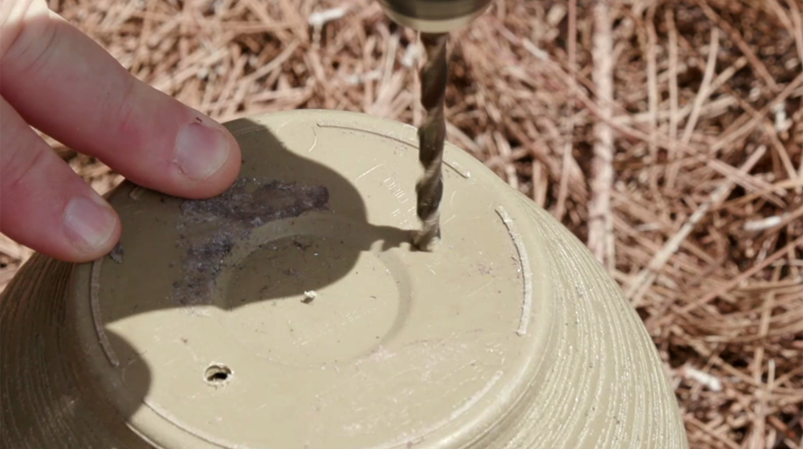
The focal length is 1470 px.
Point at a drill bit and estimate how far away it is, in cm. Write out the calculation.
Pixel: (431, 137)
Edges: (426, 249), (436, 33)
Size in the image = sqrt((436 - 426)**2 + (249 - 33)**2) = 216 px
Actual size ~ 5.1 cm
Depth = focal length * actual size / size in the image = 1470 * 5.1 / 216 = 34.7 cm
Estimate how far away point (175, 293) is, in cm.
33.9
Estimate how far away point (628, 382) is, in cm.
35.8
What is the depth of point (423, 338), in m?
0.336
